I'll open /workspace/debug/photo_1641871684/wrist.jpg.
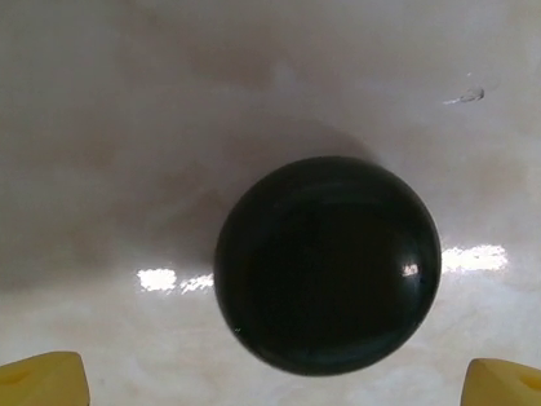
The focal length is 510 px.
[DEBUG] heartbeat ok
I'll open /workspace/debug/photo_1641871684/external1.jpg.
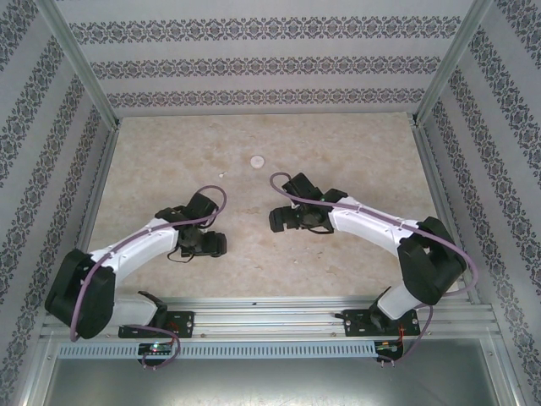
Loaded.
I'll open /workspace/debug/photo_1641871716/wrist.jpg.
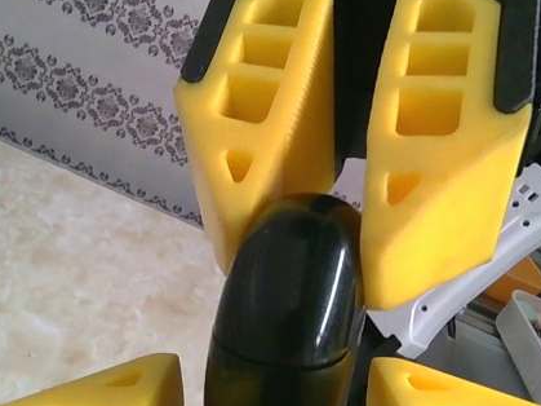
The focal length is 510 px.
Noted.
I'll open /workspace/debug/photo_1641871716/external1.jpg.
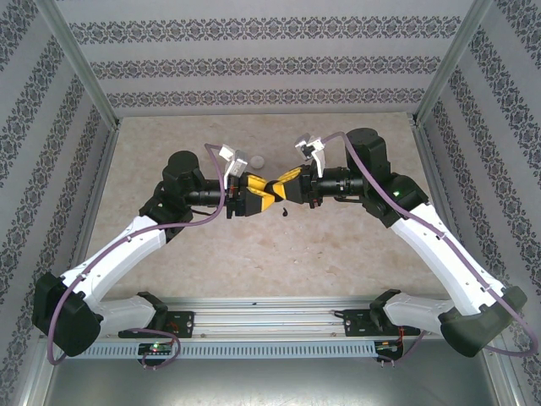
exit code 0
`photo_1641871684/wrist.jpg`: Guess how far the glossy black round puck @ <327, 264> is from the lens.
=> ~0.103 m
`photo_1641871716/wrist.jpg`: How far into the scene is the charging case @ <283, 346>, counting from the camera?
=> ~0.072 m
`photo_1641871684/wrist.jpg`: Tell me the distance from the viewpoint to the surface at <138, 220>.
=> ~0.114 m
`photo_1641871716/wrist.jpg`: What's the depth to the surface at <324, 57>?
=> ~0.106 m
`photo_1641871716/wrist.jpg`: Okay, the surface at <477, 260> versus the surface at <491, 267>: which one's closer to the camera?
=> The surface at <477, 260>
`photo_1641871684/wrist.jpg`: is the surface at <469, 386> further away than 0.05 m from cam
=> Yes
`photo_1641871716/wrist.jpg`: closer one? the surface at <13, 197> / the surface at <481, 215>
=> The surface at <481, 215>
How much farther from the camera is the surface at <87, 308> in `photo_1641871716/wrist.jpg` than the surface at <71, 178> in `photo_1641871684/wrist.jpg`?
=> 0.404 m
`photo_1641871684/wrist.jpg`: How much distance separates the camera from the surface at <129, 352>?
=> ~0.124 m
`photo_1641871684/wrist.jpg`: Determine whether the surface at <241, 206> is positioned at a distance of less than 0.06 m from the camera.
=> No
